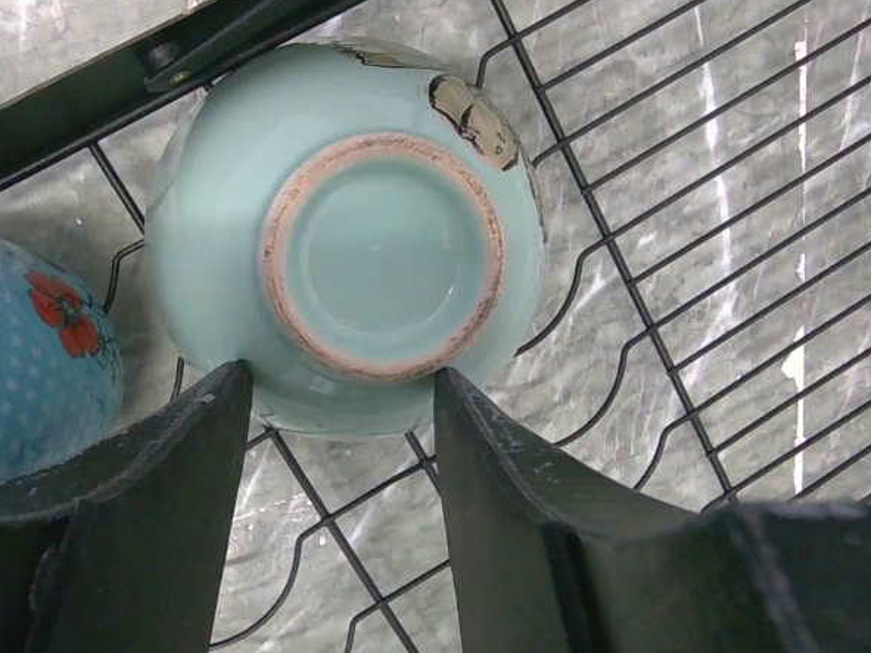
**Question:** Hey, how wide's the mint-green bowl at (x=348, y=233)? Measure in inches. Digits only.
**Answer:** 3.6

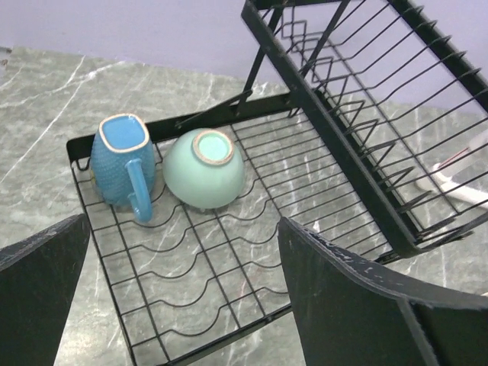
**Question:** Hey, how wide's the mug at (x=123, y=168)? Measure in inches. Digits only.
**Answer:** 2.9

